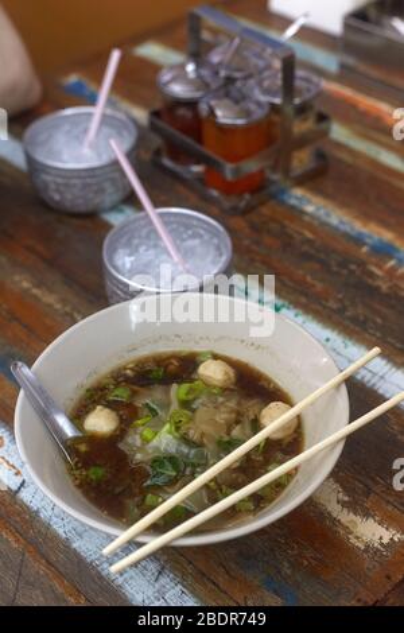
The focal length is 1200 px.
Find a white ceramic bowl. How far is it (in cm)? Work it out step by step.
Location: (160, 337)
Edges: (18, 402), (344, 391)
Size in pixels = √((344 − 18)² + (402 − 391)²) = 326 px
Real size ≈ 19.8 cm
Depth = focal length × real size ÷ size in pixels = 1200 × 19.8 ÷ 326 = 72.9 cm
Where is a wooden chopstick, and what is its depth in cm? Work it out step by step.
Location: (234, 455)
Edges: (103, 552), (377, 348)
Size in pixels = √((377 − 103)² + (552 − 348)²) = 342 px
Real size ≈ 18.3 cm
Depth = focal length × real size ÷ size in pixels = 1200 × 18.3 ÷ 342 = 64.2 cm
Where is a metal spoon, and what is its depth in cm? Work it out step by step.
Location: (46, 408)
Edges: (15, 362), (72, 462)
Size in pixels = √((72 − 15)² + (462 − 362)²) = 115 px
Real size ≈ 6.7 cm
Depth = focal length × real size ÷ size in pixels = 1200 × 6.7 ÷ 115 = 69.9 cm
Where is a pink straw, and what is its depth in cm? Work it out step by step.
Location: (147, 204)
Edges: (111, 139), (185, 270)
Size in pixels = √((185 − 111)² + (270 − 139)²) = 150 px
Real size ≈ 10.6 cm
Depth = focal length × real size ÷ size in pixels = 1200 × 10.6 ÷ 150 = 84.8 cm
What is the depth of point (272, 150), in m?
0.942
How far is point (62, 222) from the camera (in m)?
0.940
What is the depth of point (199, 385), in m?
0.731
